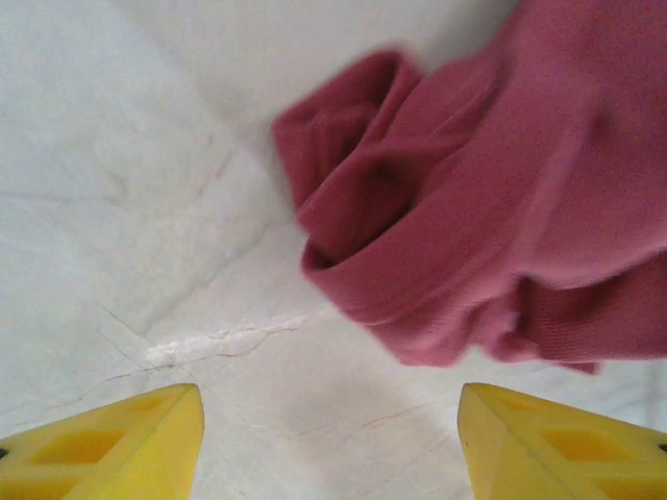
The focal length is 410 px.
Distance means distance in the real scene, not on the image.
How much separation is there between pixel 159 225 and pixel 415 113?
9.5 centimetres

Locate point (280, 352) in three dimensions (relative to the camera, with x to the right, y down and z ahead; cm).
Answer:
(-2.0, 4.3, 17.3)

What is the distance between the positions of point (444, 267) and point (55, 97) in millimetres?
128

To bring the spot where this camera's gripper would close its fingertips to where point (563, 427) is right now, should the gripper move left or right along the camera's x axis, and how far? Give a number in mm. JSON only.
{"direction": "right", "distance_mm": 40}

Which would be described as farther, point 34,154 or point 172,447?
point 34,154

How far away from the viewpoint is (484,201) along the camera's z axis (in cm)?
9.6

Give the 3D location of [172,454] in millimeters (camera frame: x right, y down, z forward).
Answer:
(-29, 38, 77)

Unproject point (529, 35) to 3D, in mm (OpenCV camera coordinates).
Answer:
(64, -68, 128)

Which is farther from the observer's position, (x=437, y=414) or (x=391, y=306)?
(x=437, y=414)

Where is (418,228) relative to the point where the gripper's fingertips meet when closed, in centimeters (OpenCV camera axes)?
(2.2, -4.1, 1.0)

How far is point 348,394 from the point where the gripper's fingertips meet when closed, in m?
0.102

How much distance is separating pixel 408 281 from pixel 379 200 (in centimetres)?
2.9

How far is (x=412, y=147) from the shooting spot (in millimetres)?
110

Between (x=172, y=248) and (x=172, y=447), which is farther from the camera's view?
(x=172, y=248)

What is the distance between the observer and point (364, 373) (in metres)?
0.189

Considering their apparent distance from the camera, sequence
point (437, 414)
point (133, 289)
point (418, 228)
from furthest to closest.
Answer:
point (437, 414)
point (133, 289)
point (418, 228)

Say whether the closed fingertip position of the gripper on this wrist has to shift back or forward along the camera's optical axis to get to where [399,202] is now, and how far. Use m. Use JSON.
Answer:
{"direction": "forward", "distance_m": 0.029}

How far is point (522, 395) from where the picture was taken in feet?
0.271

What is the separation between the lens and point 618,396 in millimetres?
245

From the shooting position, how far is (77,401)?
0.511ft

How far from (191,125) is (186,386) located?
9.1 cm

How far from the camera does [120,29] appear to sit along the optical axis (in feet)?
0.413

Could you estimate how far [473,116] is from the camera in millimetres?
109

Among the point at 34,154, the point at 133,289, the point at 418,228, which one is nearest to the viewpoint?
the point at 418,228

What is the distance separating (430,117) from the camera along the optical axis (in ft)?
0.392

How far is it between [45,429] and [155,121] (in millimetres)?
100

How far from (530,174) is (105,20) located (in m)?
0.130
